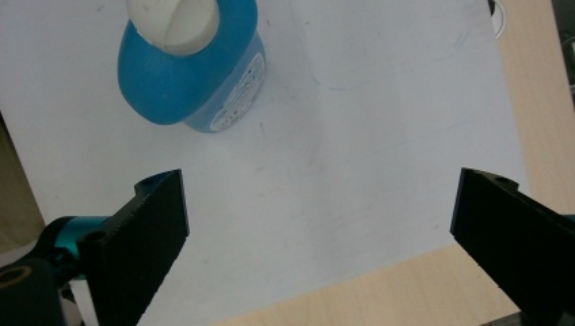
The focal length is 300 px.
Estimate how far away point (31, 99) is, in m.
0.286
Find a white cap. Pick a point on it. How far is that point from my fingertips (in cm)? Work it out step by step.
Where the fingertips would meet: pixel (310, 179), depth ~ 11.2 cm
White cap: pixel (176, 23), depth ~ 10.6 cm
Ahead = object depth - fingertip depth = 10.6 - 11.2 = -0.6 cm
Right of the fingertips ~ -4.9 cm
Down from the fingertips ~ -5.7 cm
Straight-line distance = sqrt(ahead**2 + right**2 + down**2) = sqrt((-0.6)**2 + (-4.9)**2 + (-5.7)**2) = 7.5 cm
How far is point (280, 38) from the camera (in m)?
0.296
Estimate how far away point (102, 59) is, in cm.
28.8
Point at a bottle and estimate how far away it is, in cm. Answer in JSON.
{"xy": [186, 46], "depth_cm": 11.5}
